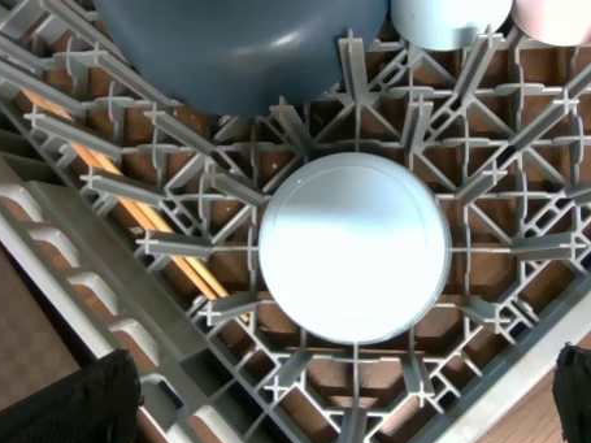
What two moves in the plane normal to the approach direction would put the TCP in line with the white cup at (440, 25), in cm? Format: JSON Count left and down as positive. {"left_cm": -6.0, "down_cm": -7.9}
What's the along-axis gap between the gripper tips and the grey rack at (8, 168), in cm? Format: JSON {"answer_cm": 19.9}
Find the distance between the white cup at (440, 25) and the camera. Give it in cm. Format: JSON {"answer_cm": 24.8}
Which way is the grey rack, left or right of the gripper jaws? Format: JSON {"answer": "left"}
